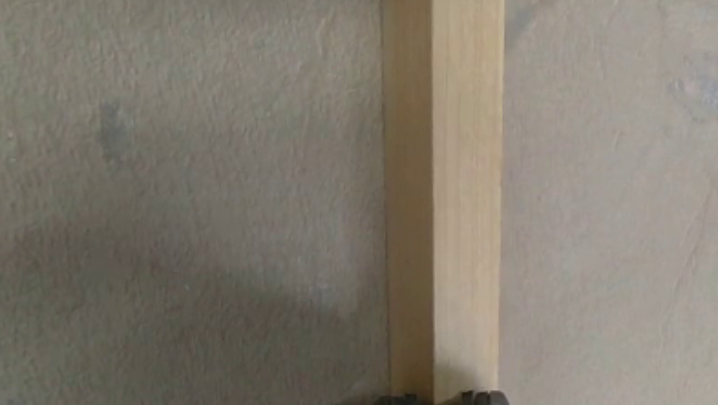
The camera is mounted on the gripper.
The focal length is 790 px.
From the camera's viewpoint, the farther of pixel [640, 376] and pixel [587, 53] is pixel [640, 376].
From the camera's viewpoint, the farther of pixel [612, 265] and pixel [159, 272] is pixel [612, 265].
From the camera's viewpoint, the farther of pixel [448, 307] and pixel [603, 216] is pixel [603, 216].
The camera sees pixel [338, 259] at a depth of 5.5 inches.
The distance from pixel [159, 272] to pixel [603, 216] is 3.9 inches.
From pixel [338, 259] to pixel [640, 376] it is 3.9 inches.
